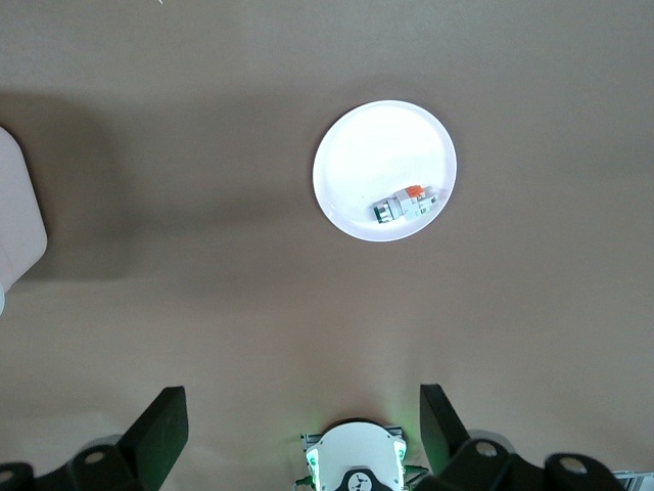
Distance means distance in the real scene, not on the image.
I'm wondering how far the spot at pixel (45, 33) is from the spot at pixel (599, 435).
110.2 cm

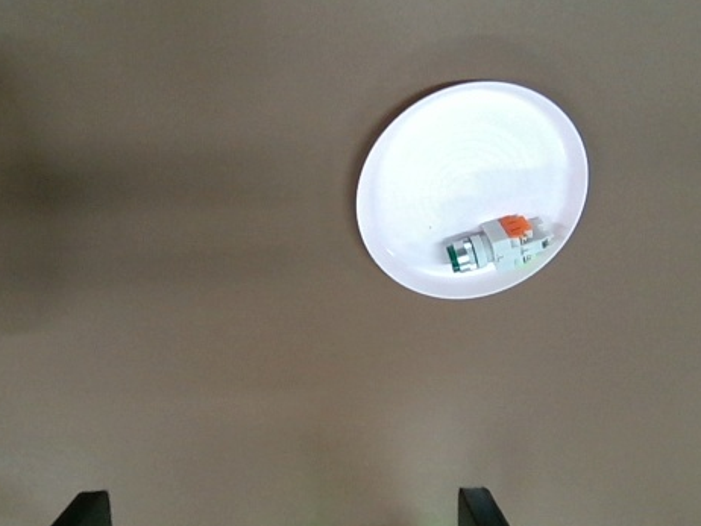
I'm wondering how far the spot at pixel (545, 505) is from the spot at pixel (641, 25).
52.5 cm

